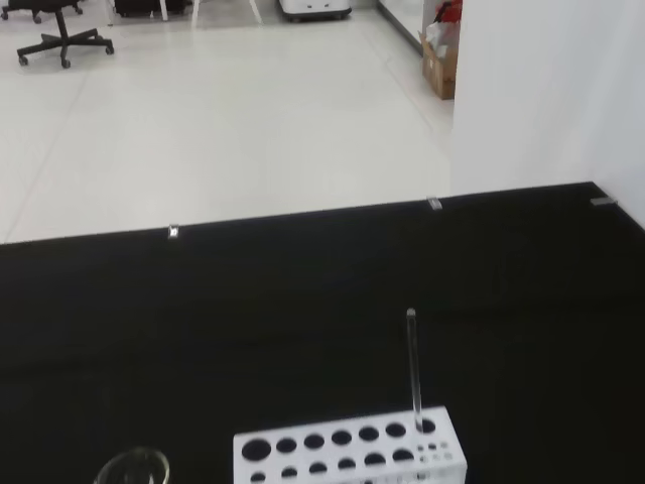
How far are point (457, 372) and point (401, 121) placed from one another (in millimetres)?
2569

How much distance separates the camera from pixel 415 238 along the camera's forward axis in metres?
1.074

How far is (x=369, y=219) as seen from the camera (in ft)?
3.712

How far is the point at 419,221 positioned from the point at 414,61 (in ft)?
10.265

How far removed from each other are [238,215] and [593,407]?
1.927m

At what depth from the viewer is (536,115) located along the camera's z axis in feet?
4.605

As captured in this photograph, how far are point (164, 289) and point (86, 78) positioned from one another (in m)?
3.412

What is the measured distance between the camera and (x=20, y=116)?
345.0cm

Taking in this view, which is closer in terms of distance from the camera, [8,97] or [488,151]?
[488,151]

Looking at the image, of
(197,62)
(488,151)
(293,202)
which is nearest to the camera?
(488,151)

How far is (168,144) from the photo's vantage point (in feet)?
10.162

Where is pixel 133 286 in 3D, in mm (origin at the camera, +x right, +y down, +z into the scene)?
(-307, 71, 988)

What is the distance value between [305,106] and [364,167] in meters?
0.799

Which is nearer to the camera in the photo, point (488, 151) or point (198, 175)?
point (488, 151)

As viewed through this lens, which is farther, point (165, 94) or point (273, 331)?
point (165, 94)

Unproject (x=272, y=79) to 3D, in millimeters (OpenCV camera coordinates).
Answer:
(-329, -1016, 3834)

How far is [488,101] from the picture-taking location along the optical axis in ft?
5.381

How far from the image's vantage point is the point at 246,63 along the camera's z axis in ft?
13.394

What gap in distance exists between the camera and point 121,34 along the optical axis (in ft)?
15.403

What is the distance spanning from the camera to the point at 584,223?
1.098 m

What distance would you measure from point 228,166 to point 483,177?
1462 mm

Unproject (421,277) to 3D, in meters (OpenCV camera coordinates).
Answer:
(0.154, 0.057, 0.983)

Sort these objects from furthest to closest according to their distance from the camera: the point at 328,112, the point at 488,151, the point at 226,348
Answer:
the point at 328,112, the point at 488,151, the point at 226,348
